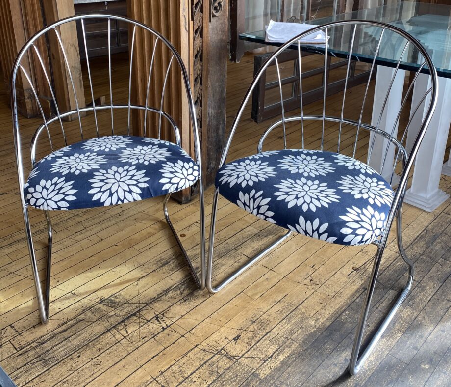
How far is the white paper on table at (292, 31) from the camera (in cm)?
201.4
